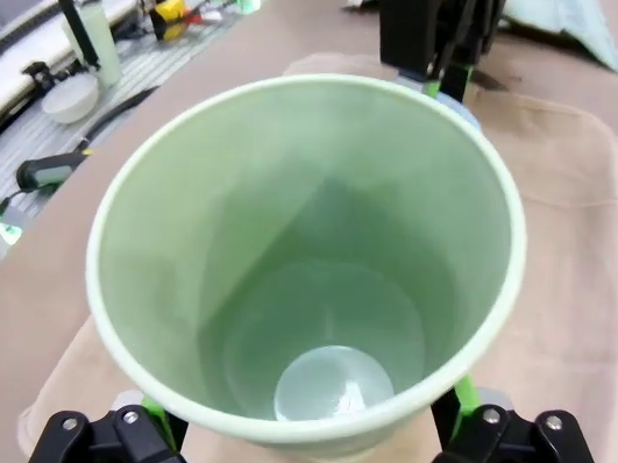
what's the real distance the point at 576,304 to the point at 80,47
Tell me briefly. -> 76.4 cm
From the camera, how far is the point at 576,304? Answer in a sentence. -> Its depth is about 22.1 cm.
Distance between the point at 558,283 and the point at 84,340 please
Tell me briefly. -> 29.1 cm or so.
Find the real distance, not the image one, between the point at 289,262 and the point at 6,212. Tell me briefly. -> About 54.6 cm apart.
What distance separates the point at 254,196 from the camera? Tell me briefly. -> Looks like 13.2 cm.
What distance is the point at 289,262 from the camera at? Answer in a sentence. -> I'd estimate 15.3 cm.
Let me know the depth of the point at 84,340. Tell me briefly. -> Around 22.1 cm.
Which has the lower depth value, the point at 80,47 or the point at 558,283? Answer in a sentence. -> It looks like the point at 558,283 is nearer.
